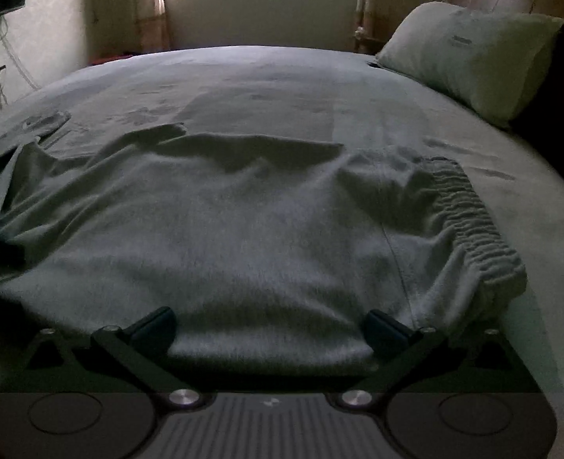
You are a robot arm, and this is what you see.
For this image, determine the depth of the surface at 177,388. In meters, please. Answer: 0.061 m.
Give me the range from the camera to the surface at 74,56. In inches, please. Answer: 71.2 in.
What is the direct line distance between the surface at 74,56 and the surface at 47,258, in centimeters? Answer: 282.9 cm.
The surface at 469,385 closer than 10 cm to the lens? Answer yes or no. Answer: Yes.
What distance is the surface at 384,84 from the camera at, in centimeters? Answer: 62.9 cm.
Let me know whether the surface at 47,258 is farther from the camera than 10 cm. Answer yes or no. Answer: Yes.
